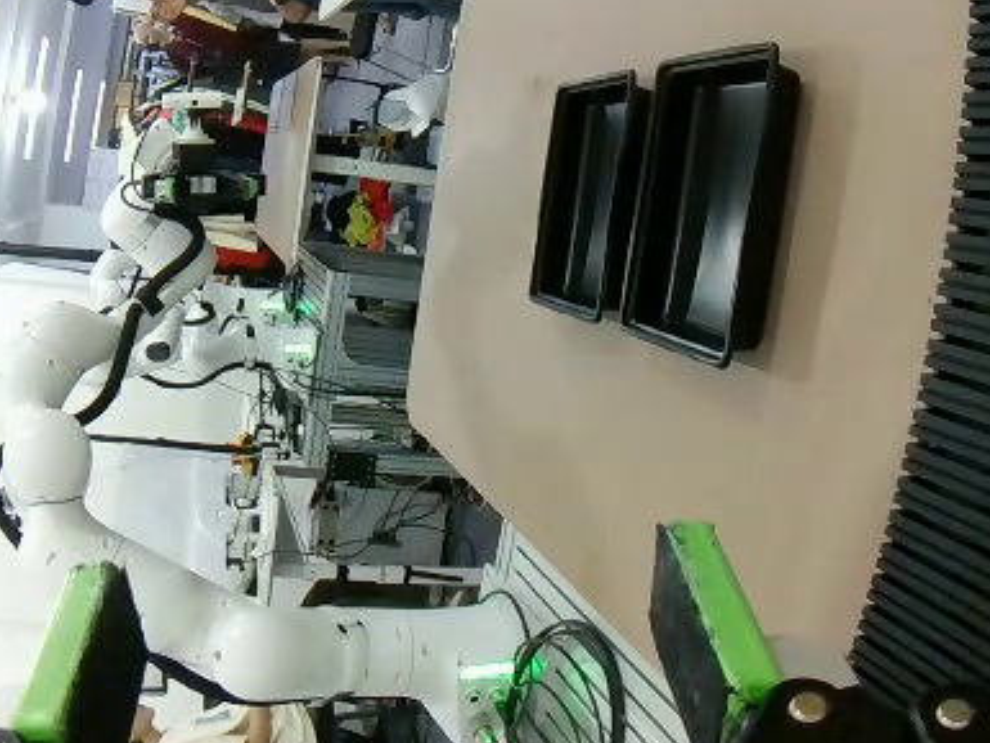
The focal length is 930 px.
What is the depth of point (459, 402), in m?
1.03
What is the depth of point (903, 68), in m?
0.42
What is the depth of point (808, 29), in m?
0.50
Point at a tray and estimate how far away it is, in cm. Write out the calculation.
Pixel: (723, 106)
Opposite edges: (687, 353), (734, 51)
Size in pixels = sqrt((734 - 687)^2 + (353 - 51)^2) = 306 px
True size: about 18.8 cm
Depth = focal length * true size / size in pixels = 930 * 18.8 / 306 = 57.1 cm
